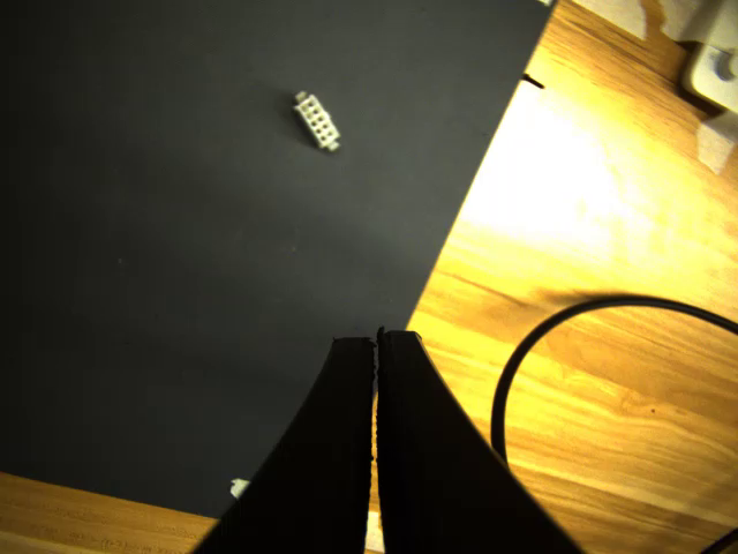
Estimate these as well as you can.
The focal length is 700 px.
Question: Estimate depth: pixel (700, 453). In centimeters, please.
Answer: about 40.8 cm

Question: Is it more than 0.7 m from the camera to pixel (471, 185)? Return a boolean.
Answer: false

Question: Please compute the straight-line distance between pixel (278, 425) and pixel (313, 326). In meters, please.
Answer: about 0.055 m

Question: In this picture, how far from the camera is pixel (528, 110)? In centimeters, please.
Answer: about 33.6 cm

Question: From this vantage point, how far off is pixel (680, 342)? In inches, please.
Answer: about 15.1 in

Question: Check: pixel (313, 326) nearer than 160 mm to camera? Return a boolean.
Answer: false

